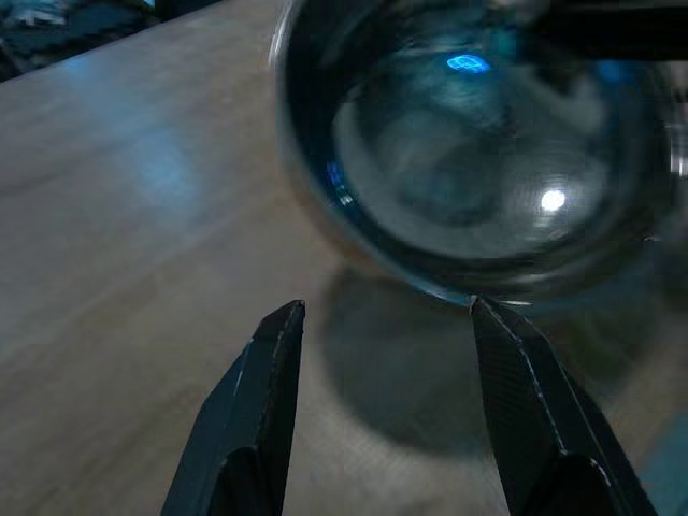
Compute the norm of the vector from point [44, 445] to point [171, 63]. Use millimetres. roughly 376 mm
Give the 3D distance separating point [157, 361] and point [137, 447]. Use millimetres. roughly 39 mm
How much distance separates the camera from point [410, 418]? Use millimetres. roughly 175 mm
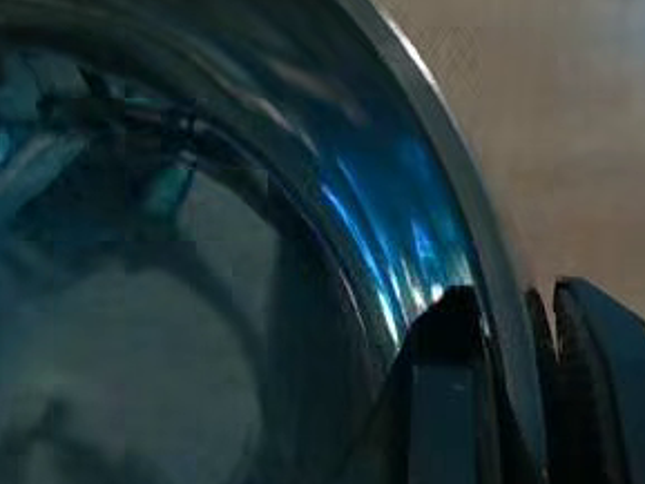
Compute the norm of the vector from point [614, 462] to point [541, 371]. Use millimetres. roughly 13 mm
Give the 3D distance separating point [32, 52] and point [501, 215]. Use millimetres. roughly 86 mm
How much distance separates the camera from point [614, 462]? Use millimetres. roughly 71 mm
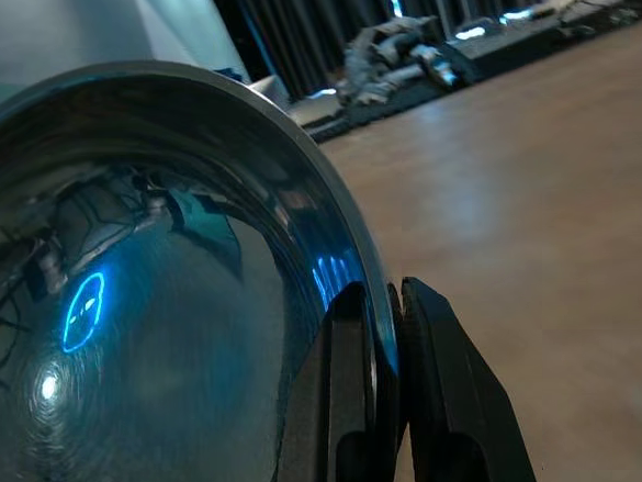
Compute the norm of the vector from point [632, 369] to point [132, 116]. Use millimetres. roughly 208 mm
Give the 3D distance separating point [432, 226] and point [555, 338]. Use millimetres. roughly 147 mm
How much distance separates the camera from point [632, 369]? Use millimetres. roughly 181 mm
